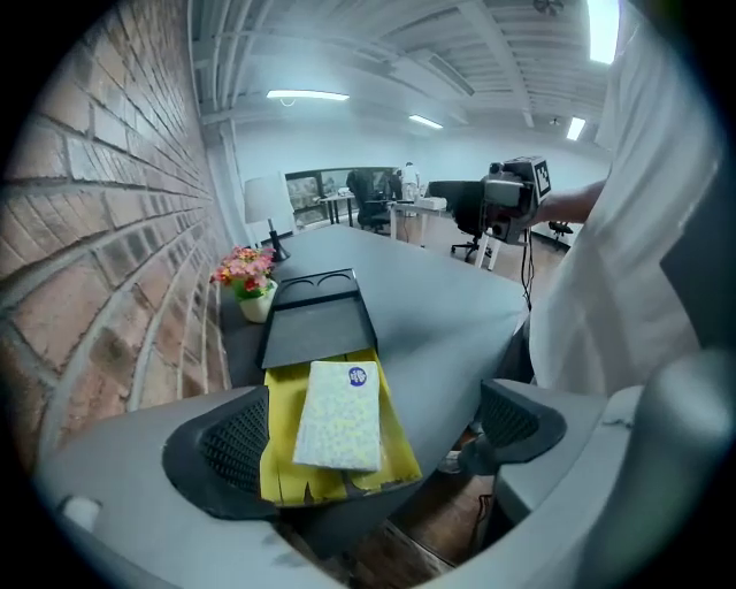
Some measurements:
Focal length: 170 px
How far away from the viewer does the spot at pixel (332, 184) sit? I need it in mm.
From the lens, the spot at pixel (332, 184) is about 3745 millimeters away.
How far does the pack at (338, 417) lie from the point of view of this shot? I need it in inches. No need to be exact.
Looking through the camera, the pack at (338, 417) is about 7 inches away.
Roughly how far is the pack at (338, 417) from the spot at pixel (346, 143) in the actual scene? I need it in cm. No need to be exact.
The actual distance between the pack at (338, 417) and the spot at pixel (346, 143) is close to 494 centimeters.
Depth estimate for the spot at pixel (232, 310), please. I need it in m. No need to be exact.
Relative to the camera, the spot at pixel (232, 310) sits at a depth of 0.46 meters.
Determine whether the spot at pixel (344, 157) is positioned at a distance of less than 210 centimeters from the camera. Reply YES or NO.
NO.
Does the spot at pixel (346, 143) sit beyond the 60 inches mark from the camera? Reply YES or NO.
YES.
